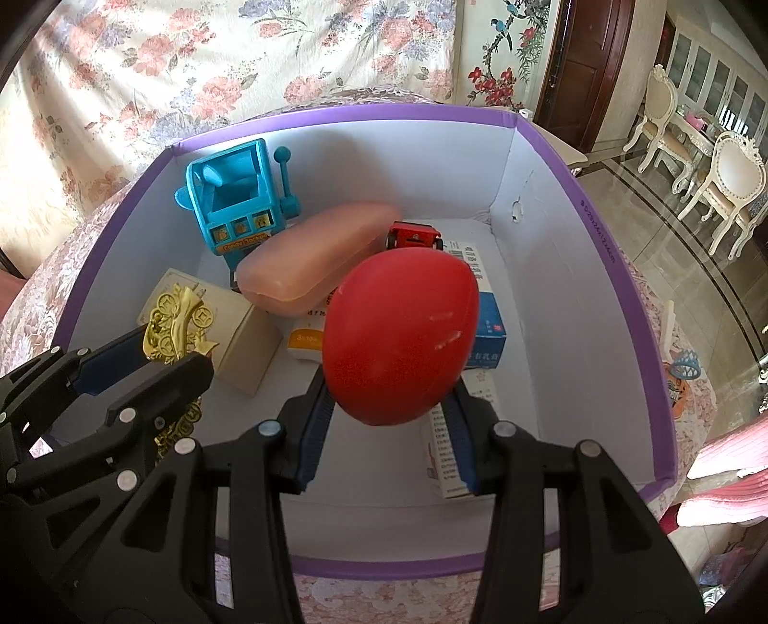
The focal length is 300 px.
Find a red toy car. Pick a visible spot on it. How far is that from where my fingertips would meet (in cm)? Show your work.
Where the fingertips would meet: pixel (390, 380), depth: about 12.9 cm
Red toy car: pixel (403, 234), depth: about 18.9 cm
Ahead = object depth - fingertip depth = 18.9 - 12.9 = 6.0 cm
Right of the fingertips: about 0.9 cm
Down from the fingertips: about -7.8 cm
Total distance = sqrt(ahead^2 + right^2 + down^2) = sqrt(6.0^2 + 0.9^2 + (-7.8)^2) = 9.9 cm
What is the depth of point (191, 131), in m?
0.53
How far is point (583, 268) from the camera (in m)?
0.13
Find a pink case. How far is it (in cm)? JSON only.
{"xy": [294, 269], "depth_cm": 14.4}
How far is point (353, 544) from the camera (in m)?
0.13
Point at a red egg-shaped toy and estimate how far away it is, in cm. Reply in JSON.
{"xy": [401, 321], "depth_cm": 8.4}
